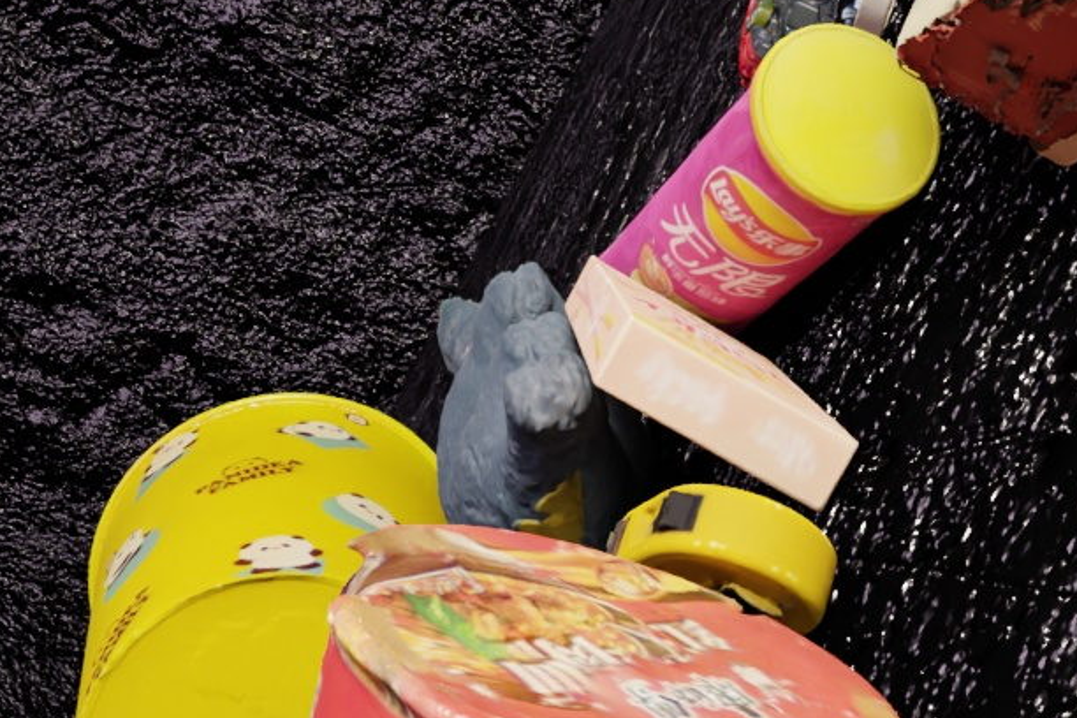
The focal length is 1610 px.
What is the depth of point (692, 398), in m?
0.551
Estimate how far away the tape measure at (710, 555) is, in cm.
45.7
